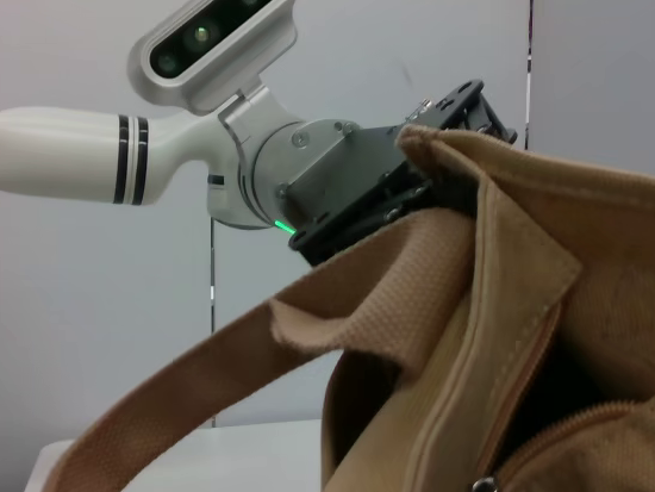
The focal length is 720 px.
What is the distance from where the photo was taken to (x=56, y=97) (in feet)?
2.649

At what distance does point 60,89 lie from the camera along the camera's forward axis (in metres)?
0.807

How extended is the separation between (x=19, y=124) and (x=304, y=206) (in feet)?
0.763

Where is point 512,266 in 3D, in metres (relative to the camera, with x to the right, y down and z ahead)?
(0.039, 0.004, 0.151)

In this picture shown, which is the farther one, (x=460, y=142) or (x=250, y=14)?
(x=250, y=14)

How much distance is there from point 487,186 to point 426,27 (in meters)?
0.791

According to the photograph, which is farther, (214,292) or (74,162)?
(214,292)

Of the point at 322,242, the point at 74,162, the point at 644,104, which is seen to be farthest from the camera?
the point at 644,104

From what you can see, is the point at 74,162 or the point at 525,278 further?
the point at 74,162

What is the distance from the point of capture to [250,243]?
2.860 feet

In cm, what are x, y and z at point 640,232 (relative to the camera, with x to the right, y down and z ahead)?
(6.3, -0.3, 14.5)

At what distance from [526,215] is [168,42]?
202 millimetres

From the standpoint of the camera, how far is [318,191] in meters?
0.267

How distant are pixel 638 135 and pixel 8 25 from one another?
2.233 feet

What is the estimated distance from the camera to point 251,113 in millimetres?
332

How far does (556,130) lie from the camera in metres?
0.892

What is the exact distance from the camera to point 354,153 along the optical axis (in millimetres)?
265

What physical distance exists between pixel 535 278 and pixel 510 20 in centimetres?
84.2

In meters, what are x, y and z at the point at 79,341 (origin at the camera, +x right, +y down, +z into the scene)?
(-0.286, 0.110, 0.837)

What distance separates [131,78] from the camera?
0.315m

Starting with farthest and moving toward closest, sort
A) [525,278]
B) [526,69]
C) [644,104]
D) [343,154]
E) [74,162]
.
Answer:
[526,69], [644,104], [74,162], [343,154], [525,278]

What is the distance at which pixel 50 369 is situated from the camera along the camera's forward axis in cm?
83.4

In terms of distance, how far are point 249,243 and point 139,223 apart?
0.129 meters
